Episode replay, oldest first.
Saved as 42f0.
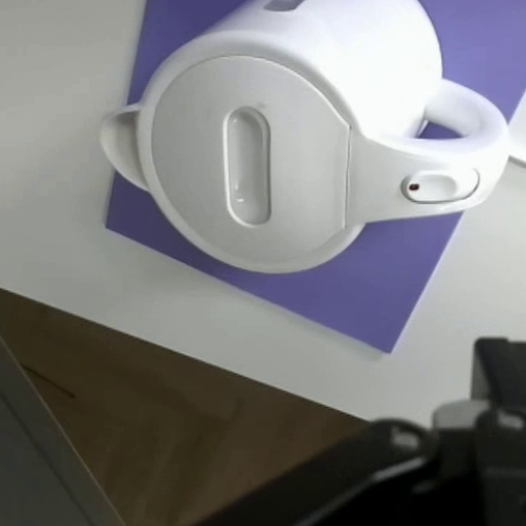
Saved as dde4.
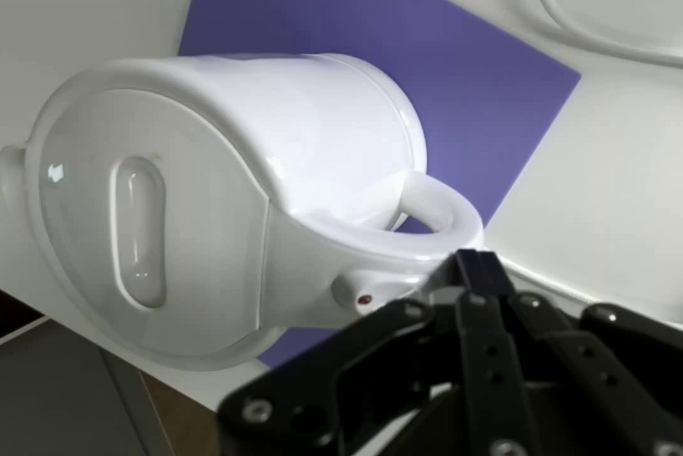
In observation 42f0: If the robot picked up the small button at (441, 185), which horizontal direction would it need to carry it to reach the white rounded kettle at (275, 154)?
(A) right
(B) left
(B) left

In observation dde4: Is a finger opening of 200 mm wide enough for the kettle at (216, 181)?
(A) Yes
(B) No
(A) Yes

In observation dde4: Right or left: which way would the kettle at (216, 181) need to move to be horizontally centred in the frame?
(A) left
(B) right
(B) right

